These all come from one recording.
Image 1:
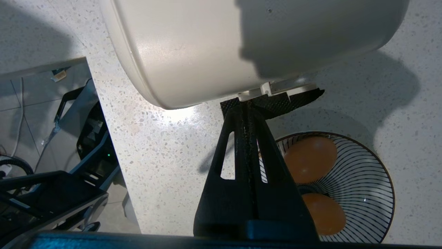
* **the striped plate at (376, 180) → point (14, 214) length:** 25.5 inches
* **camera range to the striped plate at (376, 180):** 9.8 inches
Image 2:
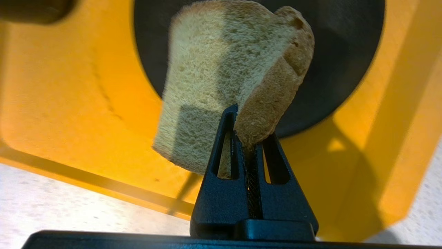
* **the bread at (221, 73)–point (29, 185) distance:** 9.9 inches
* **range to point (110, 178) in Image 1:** 31.2 inches
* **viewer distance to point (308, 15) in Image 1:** 3.3 inches
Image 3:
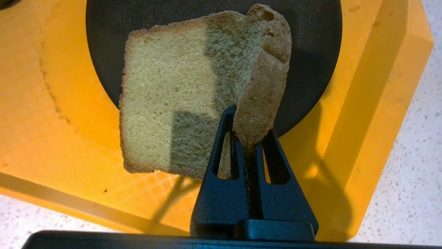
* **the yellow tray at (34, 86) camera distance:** 7.5 inches
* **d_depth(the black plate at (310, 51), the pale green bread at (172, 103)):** 1.5 inches
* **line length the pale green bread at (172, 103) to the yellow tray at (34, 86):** 5.6 inches
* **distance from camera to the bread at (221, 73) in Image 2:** 4.9 inches
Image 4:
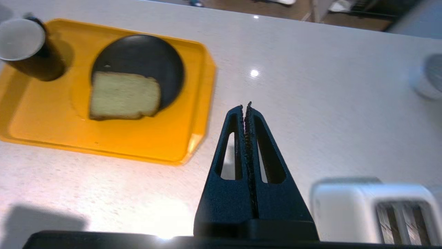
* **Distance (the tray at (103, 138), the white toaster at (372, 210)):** 19.3 inches
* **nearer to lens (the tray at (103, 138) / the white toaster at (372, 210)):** the white toaster
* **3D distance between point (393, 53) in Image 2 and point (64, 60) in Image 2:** 11.7 inches
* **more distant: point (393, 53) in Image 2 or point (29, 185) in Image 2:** point (29, 185) in Image 2
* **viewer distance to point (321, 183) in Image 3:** 8.0 inches
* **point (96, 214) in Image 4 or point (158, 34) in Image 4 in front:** point (96, 214) in Image 4
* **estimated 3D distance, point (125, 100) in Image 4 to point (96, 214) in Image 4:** 8.9 inches
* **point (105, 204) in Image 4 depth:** 16.6 inches
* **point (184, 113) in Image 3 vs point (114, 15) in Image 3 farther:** point (114, 15) in Image 3
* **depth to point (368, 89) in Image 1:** 9.8 inches
